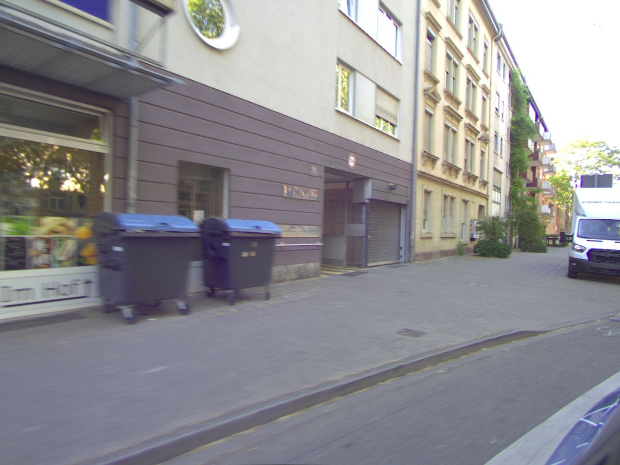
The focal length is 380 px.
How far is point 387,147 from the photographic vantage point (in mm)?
13655

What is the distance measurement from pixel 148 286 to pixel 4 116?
11.9 ft

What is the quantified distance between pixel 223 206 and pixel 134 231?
3.12 m

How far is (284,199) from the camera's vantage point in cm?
915

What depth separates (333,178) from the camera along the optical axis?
1397 cm

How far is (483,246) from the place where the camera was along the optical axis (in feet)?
68.7

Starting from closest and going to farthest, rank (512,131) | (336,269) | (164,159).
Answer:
(164,159), (336,269), (512,131)

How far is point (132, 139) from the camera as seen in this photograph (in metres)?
5.88

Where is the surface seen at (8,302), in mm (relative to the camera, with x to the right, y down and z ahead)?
(-3969, 892, 4816)

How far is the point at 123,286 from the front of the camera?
487 cm

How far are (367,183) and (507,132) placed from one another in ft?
76.1

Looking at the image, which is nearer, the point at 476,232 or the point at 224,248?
the point at 224,248

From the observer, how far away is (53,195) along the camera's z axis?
5749mm

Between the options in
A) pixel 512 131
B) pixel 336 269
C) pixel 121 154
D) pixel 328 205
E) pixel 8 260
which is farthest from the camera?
pixel 512 131

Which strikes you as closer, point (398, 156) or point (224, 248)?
point (224, 248)

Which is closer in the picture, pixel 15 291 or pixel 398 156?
pixel 15 291

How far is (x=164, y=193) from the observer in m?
6.48

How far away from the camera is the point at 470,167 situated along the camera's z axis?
2286cm

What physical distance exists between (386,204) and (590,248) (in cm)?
673

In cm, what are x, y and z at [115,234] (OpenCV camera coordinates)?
(-253, 3, 484)

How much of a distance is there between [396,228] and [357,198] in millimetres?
3194

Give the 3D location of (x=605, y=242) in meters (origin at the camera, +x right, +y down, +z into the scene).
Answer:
(9.19, 0.31, 12.67)

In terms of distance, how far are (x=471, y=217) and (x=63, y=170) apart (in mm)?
21659
